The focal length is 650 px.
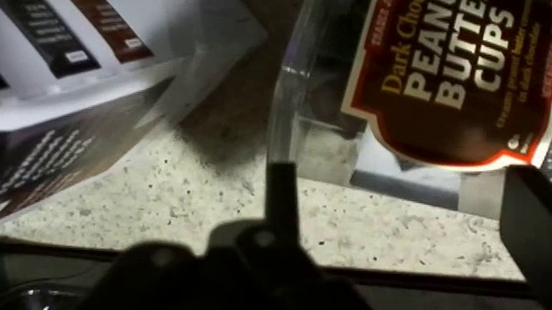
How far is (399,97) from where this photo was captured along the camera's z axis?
239mm

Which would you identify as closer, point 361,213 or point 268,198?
point 268,198

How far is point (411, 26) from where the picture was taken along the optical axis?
0.24 meters

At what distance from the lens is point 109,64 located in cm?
24.7

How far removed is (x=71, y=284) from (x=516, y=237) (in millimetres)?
341

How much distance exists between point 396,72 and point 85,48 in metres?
0.12

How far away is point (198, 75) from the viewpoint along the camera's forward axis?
1.088ft

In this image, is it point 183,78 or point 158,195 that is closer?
point 183,78

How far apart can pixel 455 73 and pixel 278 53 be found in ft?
0.52

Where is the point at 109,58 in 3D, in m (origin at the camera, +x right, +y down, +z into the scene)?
(-0.064, -0.037, 0.249)

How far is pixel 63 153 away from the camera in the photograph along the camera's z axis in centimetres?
27.5

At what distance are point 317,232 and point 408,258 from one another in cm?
5.7

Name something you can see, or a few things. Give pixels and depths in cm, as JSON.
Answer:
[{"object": "tub", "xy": [460, 65], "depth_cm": 24.1}]

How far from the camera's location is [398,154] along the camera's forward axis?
24.8 centimetres

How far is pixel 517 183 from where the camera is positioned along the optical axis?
0.16m

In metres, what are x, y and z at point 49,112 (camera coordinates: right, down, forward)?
(-0.078, -0.015, 0.225)

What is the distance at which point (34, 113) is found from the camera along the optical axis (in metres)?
0.22

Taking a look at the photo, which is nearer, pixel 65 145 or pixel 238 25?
pixel 65 145
